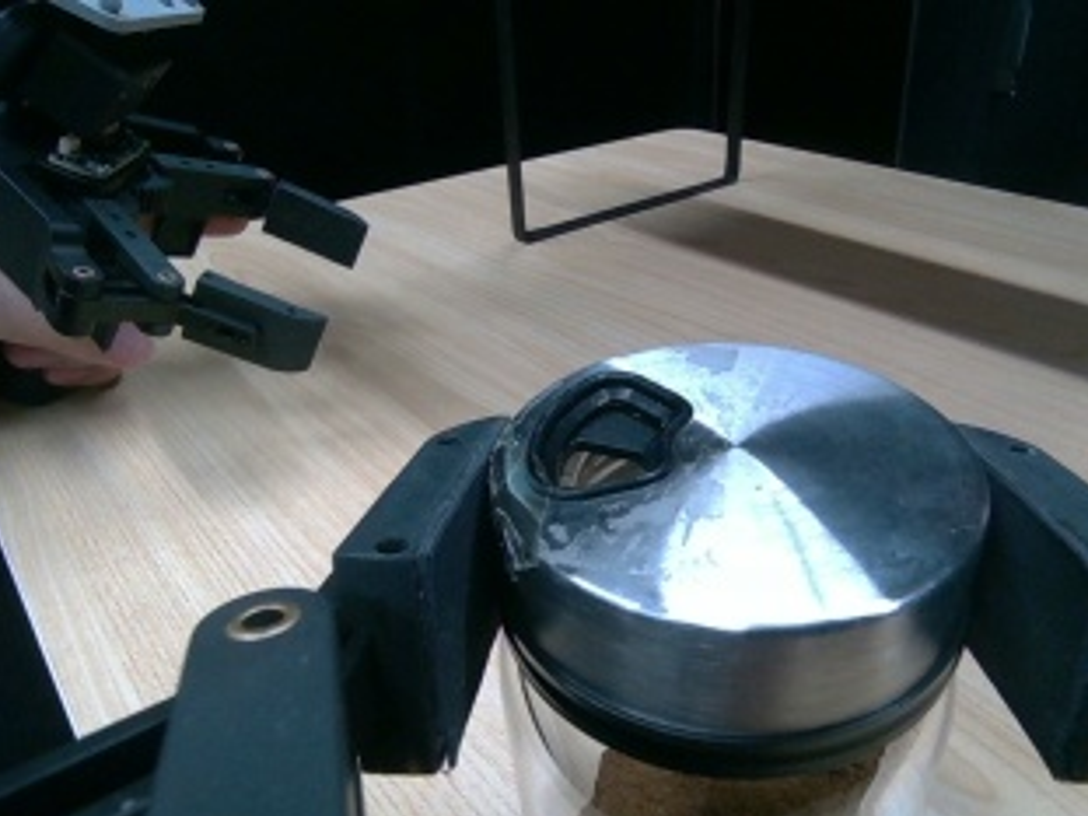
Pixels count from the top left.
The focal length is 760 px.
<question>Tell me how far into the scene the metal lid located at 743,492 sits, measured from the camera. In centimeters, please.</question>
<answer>7.9</answer>
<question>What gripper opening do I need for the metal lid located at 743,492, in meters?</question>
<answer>0.046</answer>
